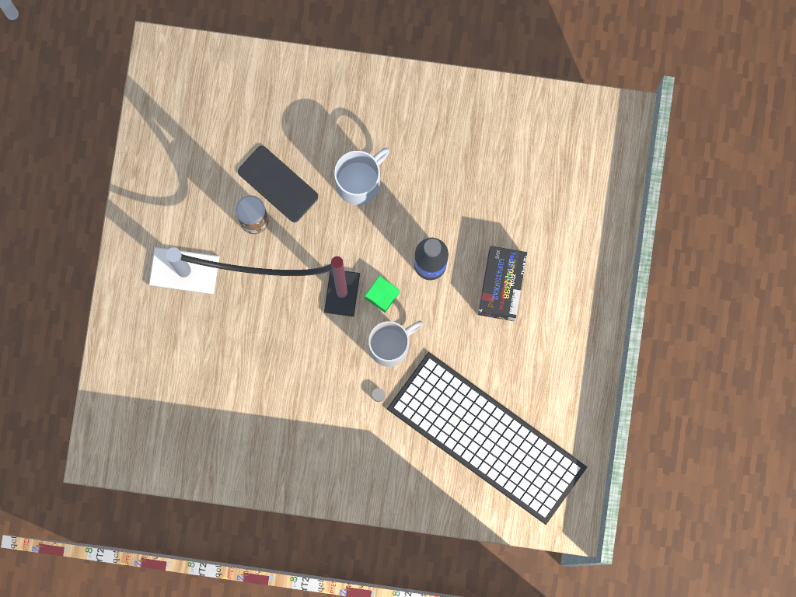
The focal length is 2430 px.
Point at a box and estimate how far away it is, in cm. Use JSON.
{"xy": [502, 283], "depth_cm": 440.1}
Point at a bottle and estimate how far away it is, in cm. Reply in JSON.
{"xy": [431, 258], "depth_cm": 428.4}
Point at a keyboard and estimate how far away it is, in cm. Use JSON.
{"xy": [487, 438], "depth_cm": 442.8}
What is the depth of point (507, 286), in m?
4.400
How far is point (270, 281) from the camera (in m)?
4.473
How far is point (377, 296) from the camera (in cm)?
442.4
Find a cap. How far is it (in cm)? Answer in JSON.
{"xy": [378, 395], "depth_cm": 442.4}
